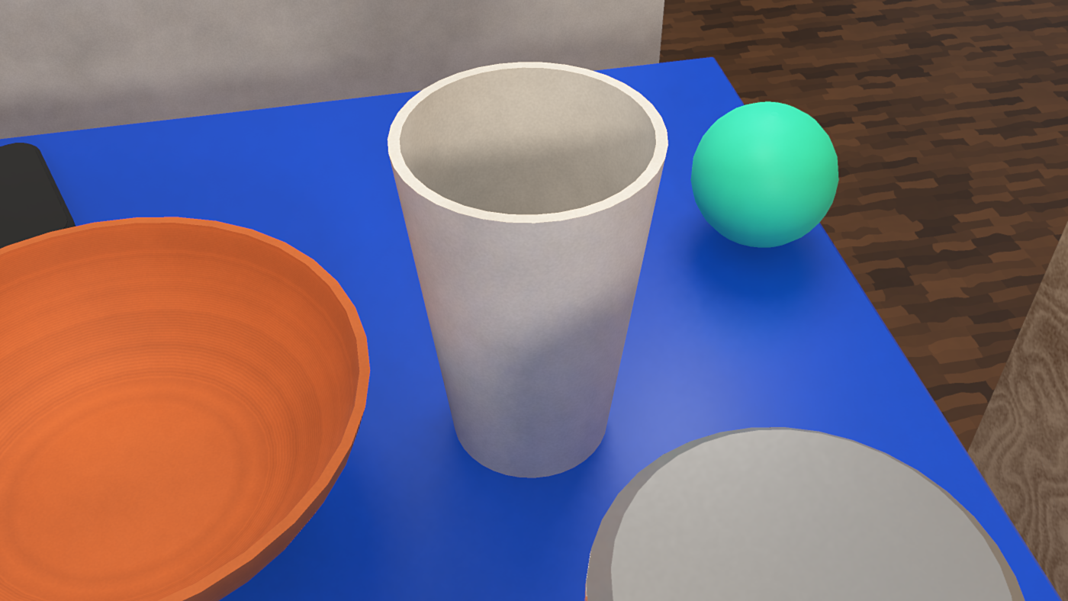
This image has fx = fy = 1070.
In this image, the depth of the cup at (524, 275) is roughly 26.1 centimetres.
In this photo, of the spot at (277, 434) and the spot at (749, 278), the one closer to the camera is the spot at (277, 434).
Between the spot at (355, 30) and the ball at (764, 175), the distance is 29.7 centimetres.
The z-distance from the camera to the ball at (764, 175) is 37.3 centimetres.
The spot at (699, 573) appears at a camera distance of 17.9 centimetres.
